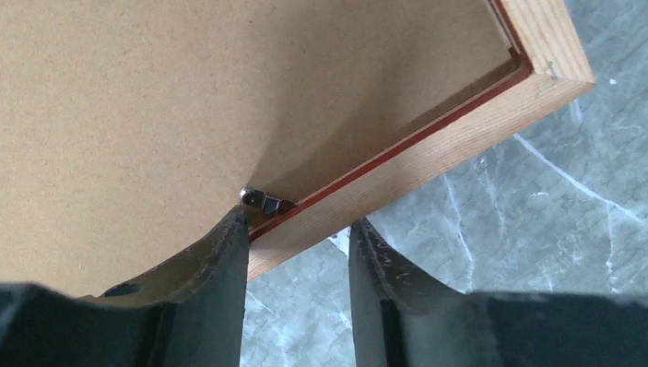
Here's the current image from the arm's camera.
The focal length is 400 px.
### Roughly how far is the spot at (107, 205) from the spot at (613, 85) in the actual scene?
approximately 188 millimeters

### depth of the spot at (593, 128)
approximately 138 millimeters

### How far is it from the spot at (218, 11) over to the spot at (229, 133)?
approximately 40 millimeters

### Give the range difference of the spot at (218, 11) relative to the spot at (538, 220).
approximately -40 millimeters

